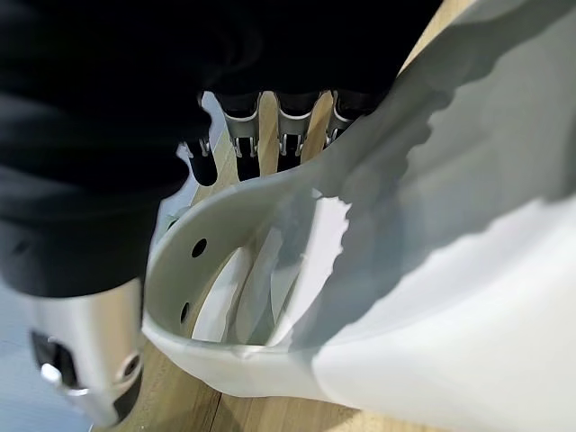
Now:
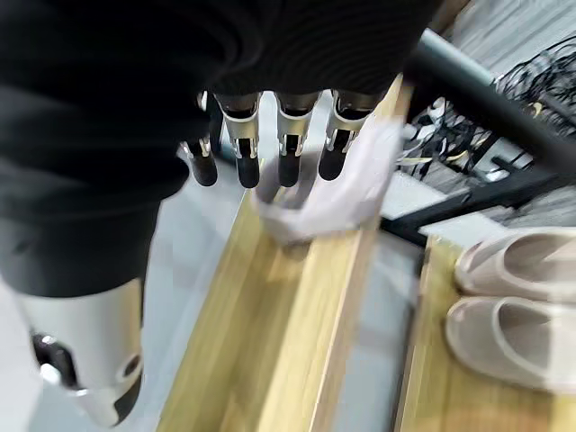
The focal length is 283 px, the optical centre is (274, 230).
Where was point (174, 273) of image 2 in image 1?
hidden
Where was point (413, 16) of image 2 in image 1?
on the gripper
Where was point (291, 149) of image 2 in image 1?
on the gripper
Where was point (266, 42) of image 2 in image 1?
on the gripper
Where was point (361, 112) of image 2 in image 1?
on the gripper
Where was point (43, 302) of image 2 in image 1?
on the gripper
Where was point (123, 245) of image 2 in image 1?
on the gripper
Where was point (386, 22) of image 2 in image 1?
on the gripper
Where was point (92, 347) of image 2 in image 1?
on the gripper
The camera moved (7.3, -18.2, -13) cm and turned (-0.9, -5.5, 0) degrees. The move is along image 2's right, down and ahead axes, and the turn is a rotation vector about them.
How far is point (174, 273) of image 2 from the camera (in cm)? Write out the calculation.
Same point in image 1: hidden, so can't triangulate
Estimated depth ~ 52.1 cm
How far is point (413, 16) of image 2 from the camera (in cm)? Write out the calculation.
Same point in image 1: it moves with the camera, so can't triangulate
Estimated depth ~ 6.3 cm
